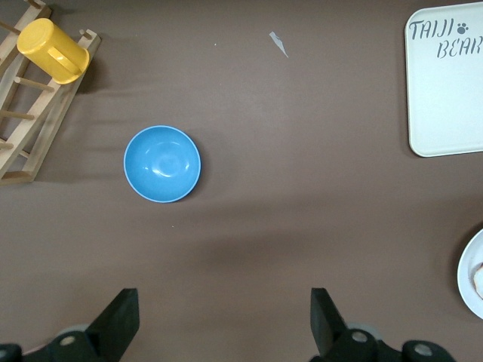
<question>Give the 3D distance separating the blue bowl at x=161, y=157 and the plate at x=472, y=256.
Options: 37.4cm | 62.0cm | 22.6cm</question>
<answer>62.0cm</answer>
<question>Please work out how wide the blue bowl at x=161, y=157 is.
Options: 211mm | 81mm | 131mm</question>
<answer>131mm</answer>
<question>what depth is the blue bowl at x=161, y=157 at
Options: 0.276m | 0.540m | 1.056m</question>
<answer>0.540m</answer>
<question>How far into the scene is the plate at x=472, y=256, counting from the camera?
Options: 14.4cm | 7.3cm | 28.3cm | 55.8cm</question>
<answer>55.8cm</answer>
